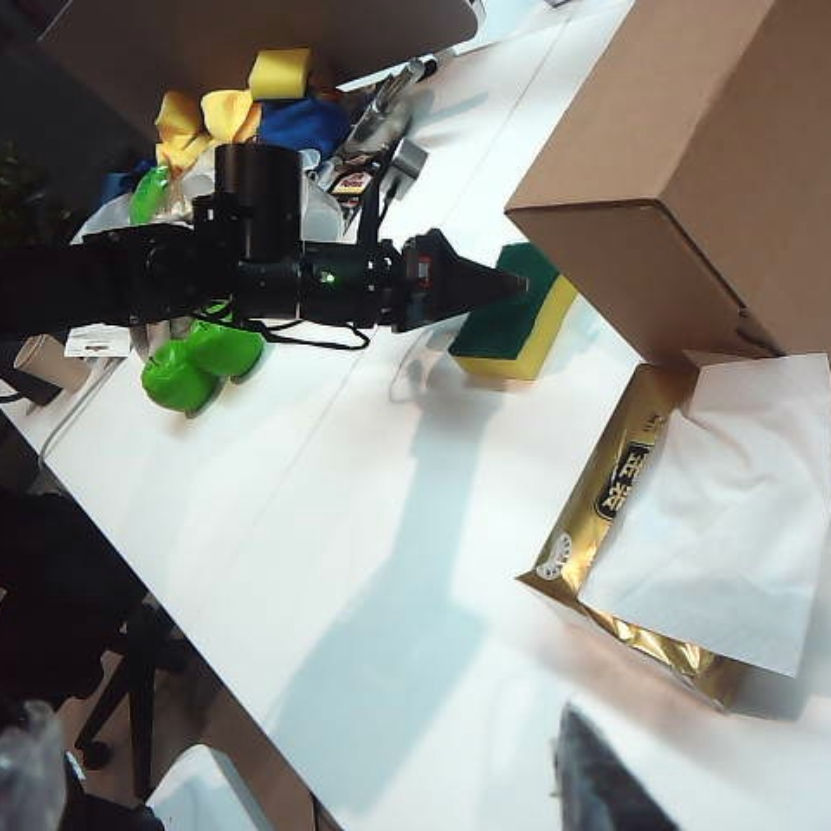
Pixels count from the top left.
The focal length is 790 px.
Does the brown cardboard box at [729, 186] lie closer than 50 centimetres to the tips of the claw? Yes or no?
Yes
